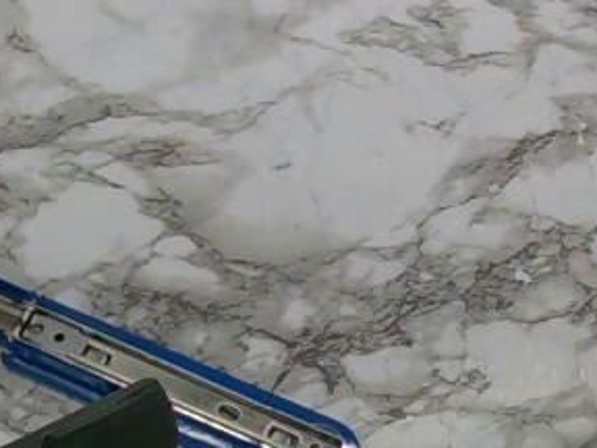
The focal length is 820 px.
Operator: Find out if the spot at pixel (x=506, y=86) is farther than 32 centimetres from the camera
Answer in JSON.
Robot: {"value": true}
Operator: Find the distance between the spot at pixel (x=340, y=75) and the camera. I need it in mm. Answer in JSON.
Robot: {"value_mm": 416}
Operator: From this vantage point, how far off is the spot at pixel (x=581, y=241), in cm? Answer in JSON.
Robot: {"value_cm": 39.9}
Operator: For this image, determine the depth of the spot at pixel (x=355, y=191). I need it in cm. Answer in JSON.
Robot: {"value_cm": 39.5}
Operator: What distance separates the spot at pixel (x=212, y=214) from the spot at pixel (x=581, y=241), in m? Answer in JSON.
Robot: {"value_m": 0.182}
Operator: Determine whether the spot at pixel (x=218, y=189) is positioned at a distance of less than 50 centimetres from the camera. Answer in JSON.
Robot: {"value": true}
